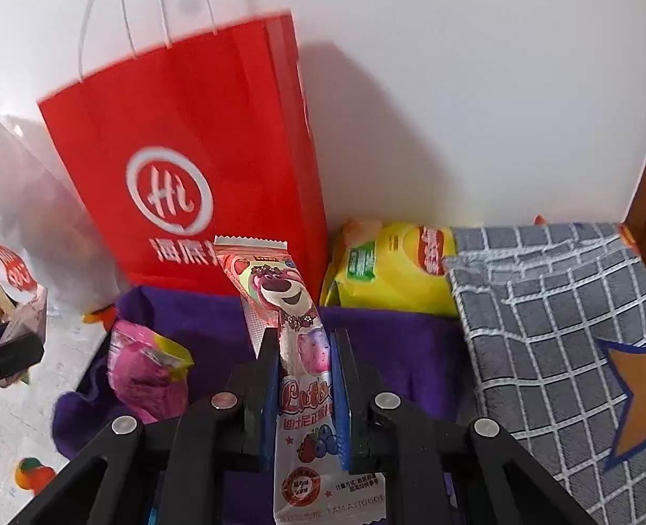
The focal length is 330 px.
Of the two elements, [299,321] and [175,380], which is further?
[175,380]

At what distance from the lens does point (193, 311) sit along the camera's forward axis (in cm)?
32.3

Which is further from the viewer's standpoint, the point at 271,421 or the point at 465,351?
the point at 465,351

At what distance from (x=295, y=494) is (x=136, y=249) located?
297 millimetres

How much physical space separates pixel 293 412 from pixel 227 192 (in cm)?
18.0

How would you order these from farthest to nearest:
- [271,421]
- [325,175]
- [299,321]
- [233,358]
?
1. [325,175]
2. [233,358]
3. [299,321]
4. [271,421]

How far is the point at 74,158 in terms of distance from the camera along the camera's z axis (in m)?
0.22

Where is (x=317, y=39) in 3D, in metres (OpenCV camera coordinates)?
(-0.003, -0.201, 0.245)

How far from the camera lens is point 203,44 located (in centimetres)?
15.1

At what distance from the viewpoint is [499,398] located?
0.625 ft

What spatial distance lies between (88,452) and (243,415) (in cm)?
3.9

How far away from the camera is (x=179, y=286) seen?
1.057 ft

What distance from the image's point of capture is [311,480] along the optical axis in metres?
0.08

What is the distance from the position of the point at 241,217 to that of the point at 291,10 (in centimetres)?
19.4

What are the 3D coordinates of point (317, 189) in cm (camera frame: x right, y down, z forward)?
(-0.5, -7.1, 31.3)

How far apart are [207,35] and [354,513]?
9.14 inches

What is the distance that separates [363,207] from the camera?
1.194ft

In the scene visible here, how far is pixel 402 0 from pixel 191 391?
1.324 ft

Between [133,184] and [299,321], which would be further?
[133,184]

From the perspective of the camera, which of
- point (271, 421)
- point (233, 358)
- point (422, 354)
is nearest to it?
point (271, 421)

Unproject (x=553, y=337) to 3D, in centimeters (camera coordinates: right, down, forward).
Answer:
(21.6, 7.0, 24.2)

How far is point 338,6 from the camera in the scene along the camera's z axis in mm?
220

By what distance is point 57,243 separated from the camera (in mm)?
275
